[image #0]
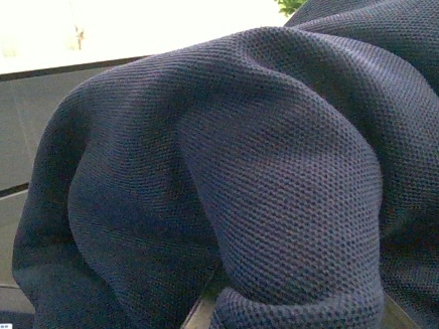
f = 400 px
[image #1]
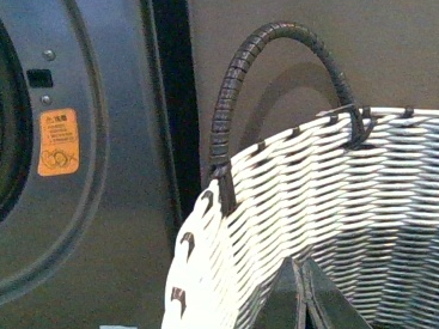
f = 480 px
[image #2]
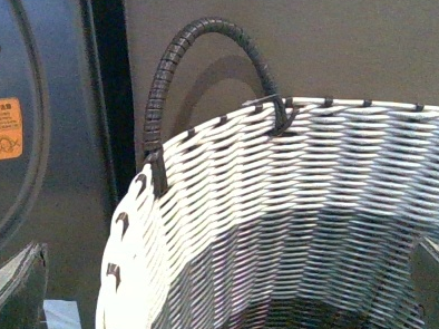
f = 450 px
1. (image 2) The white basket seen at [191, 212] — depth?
The white basket seen at [191, 212] sits about 37.7 centimetres away.
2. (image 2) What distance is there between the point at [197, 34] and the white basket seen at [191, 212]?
About 14.7 centimetres.
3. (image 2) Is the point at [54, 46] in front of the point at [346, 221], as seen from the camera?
Yes
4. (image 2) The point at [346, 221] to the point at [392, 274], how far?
I get 8.6 centimetres.
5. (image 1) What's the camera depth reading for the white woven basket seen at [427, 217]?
Estimated at 44.4 centimetres.
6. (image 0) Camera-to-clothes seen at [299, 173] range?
I'd say 6.3 centimetres.
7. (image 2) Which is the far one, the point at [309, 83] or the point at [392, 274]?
the point at [392, 274]
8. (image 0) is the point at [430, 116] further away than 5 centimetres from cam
Yes
